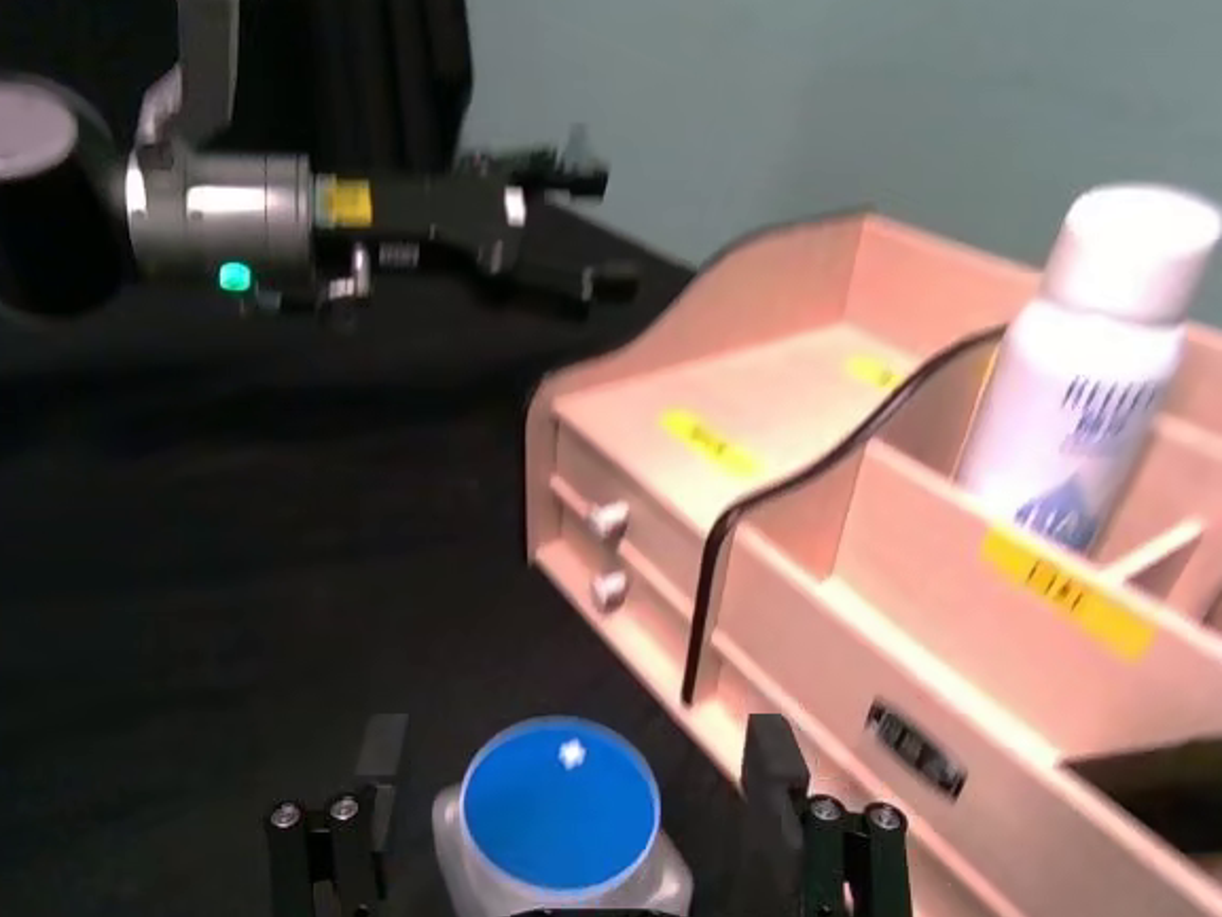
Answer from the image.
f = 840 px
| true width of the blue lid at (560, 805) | 2 in |
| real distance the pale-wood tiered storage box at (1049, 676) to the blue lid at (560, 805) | 6 in |
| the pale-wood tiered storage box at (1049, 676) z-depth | 10 in |
